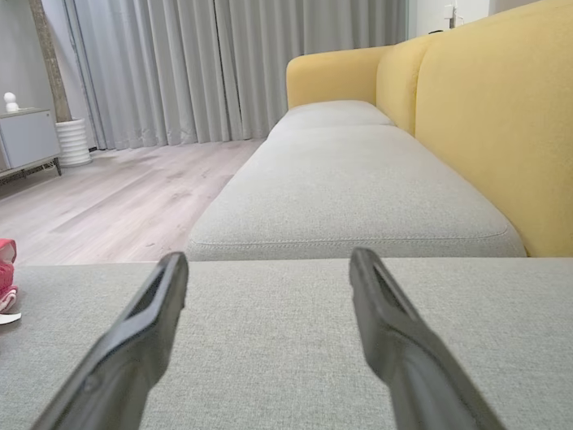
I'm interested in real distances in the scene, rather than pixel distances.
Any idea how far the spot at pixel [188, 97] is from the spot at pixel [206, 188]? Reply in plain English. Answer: Best guess: 1.81 metres.
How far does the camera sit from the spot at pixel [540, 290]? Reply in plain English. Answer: Close to 0.38 metres.
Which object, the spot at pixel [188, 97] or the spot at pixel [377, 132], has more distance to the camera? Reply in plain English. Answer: My answer is the spot at pixel [188, 97].
